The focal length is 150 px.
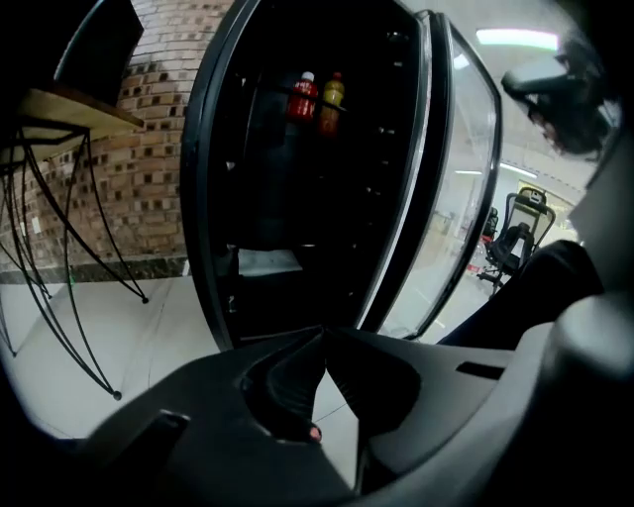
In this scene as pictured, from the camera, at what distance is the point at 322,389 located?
1.234 feet

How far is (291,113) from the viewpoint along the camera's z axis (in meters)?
0.263

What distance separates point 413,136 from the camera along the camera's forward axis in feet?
0.686

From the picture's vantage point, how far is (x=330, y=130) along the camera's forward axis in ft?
1.084
